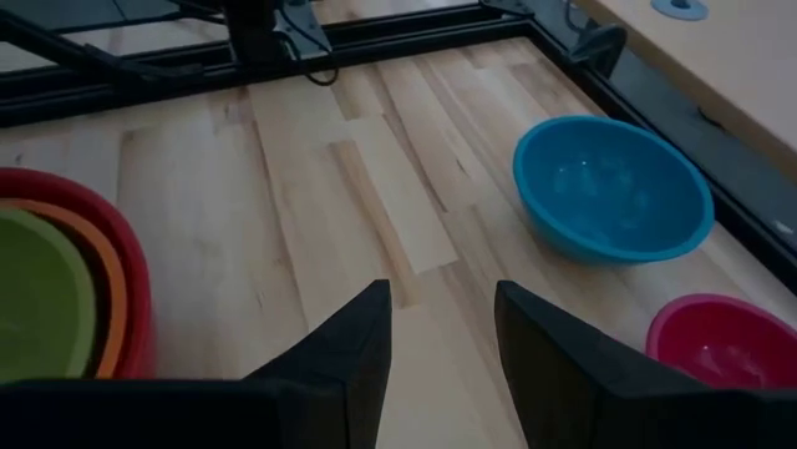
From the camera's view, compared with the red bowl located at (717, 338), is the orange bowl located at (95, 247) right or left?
left
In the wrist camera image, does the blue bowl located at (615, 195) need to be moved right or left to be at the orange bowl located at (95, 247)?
left
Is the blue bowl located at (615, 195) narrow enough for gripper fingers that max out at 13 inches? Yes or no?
yes
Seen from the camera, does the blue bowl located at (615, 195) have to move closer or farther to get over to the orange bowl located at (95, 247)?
closer
